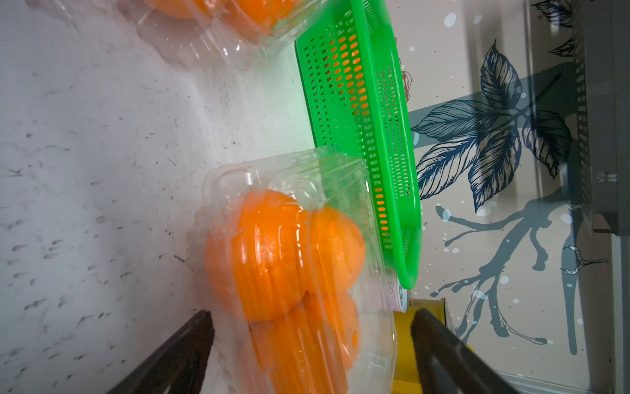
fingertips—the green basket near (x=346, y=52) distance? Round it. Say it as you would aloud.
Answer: twenty-five centimetres
